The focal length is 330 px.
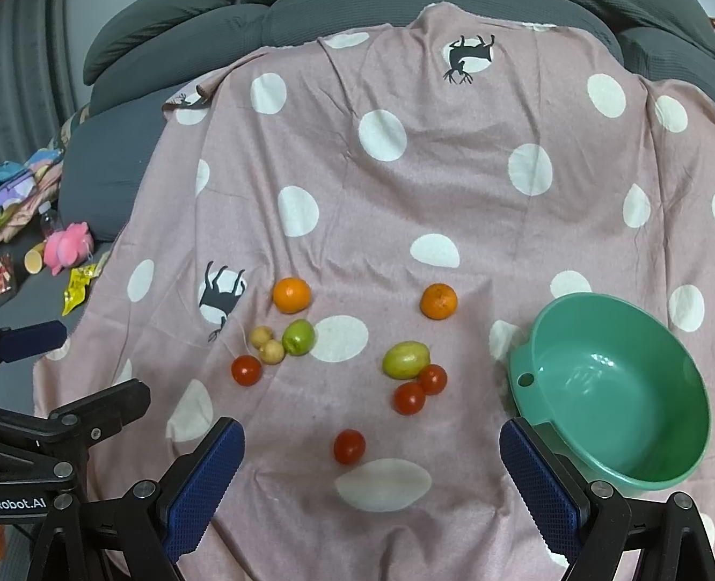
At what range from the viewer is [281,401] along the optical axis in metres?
0.293

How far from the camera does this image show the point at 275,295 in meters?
0.377

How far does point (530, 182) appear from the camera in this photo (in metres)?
0.375

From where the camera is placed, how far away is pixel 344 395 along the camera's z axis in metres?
0.296

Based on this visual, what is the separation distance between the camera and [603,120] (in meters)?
0.307

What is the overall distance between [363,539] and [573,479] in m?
0.174

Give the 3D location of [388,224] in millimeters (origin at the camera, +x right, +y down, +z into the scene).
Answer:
(41, -89, 442)

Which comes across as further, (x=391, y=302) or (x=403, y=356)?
(x=391, y=302)

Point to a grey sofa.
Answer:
(267, 7)

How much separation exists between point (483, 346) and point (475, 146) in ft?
0.819

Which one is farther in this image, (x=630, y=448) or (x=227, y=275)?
(x=227, y=275)

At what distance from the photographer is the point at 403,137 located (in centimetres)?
38.9

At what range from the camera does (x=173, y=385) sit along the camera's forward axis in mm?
309

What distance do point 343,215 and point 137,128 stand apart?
0.507 m

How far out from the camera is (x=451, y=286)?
1.246ft

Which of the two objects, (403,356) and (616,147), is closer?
(403,356)

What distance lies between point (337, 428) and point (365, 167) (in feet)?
1.056

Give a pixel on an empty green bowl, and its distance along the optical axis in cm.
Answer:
(615,388), 26.0 cm

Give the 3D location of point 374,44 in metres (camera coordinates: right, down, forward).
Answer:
(0.018, -0.347, 0.371)

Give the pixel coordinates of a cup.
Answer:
[34,261]
